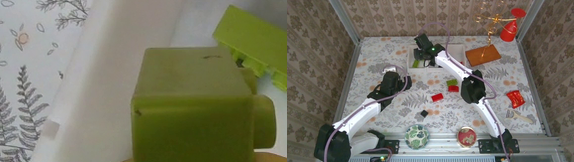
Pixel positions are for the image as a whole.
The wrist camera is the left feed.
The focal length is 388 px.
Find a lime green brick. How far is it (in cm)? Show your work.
Location: (192, 135)
Edge pixels: (133, 156), (253, 156)
Apparent span = 253 − 133 = 120 px
Real span ≈ 2.0 cm
Distance = focal length × real span ÷ apparent span = 388 × 2.0 ÷ 120 = 6.5 cm
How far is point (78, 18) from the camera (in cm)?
25.8
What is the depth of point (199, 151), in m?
0.064
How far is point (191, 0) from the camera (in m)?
0.237
